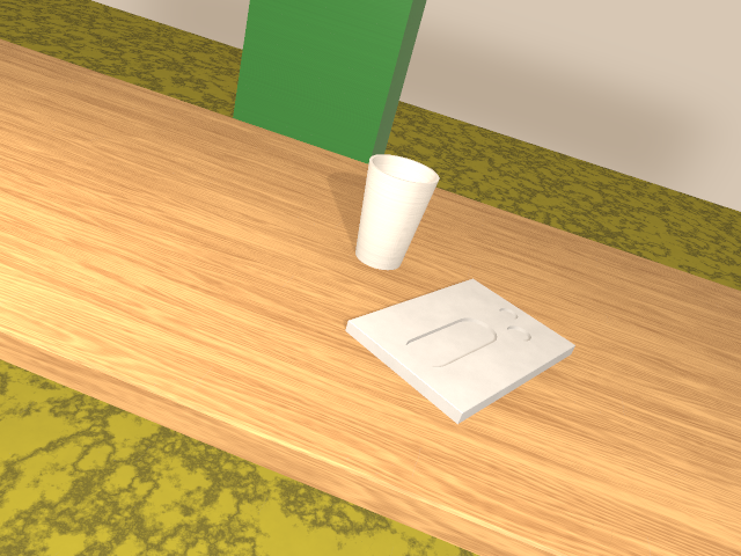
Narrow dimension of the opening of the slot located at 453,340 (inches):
1.6
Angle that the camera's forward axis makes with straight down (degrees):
62
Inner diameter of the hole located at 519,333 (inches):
1.0
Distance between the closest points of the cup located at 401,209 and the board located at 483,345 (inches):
2.4
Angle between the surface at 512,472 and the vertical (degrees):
90
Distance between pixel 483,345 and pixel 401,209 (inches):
6.3
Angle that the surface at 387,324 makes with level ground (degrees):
0
